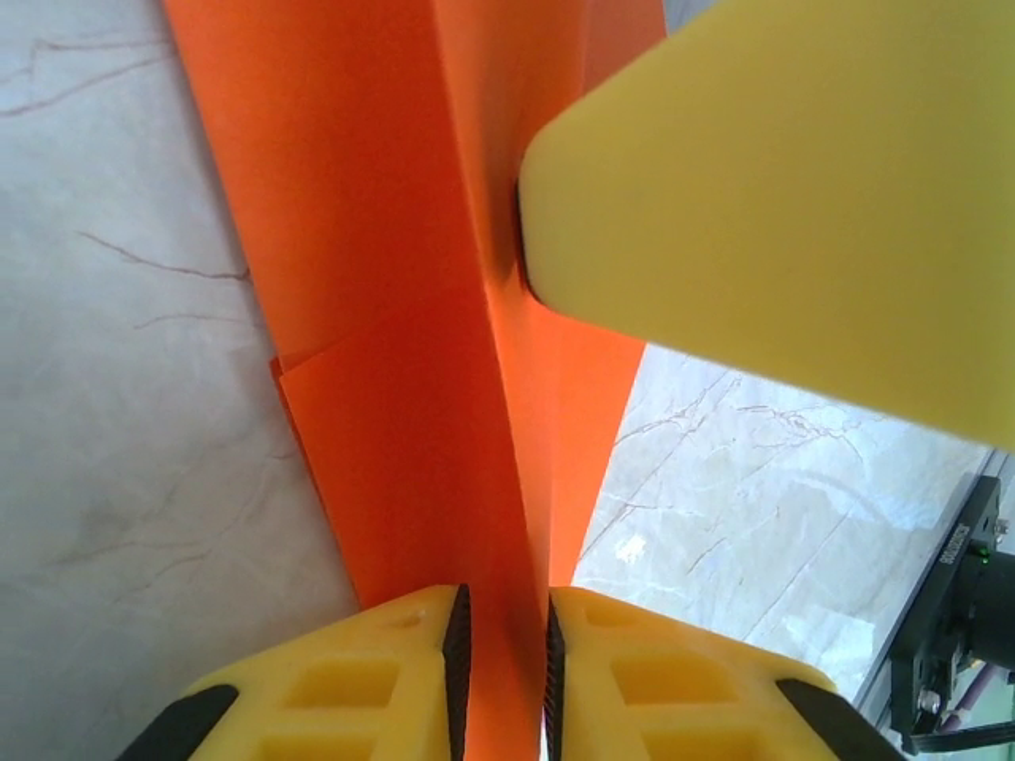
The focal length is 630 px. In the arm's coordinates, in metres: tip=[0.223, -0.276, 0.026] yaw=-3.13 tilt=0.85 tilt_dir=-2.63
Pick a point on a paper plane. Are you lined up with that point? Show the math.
Paper plane: at (381, 317)
Spot straight below the gripper: (503, 618)
Offset right in the picture ~ -0.021 m
Offset up in the picture ~ 0.044 m
Picture right, in the arm's axes = (cos(yaw), sin(yaw)) = (cos(-3.13), sin(-3.13)) = (-1.000, -0.012)
Picture up, in the arm's axes = (-sin(yaw), cos(yaw)) = (0.012, -1.000)
Move = offset right * picture right + offset up * picture up = -0.021 * (-1.000, -0.012) + 0.044 * (0.012, -1.000) = (0.022, -0.044) m
Goal = tip + move = (0.223, -0.276) + (0.022, -0.044) = (0.245, -0.320) m
Length of the move = sqrt(0.022**2 + (-0.044)**2) = 0.049 m
Lined up (within 0.02 m)? 0.049 >= 0.02, so no
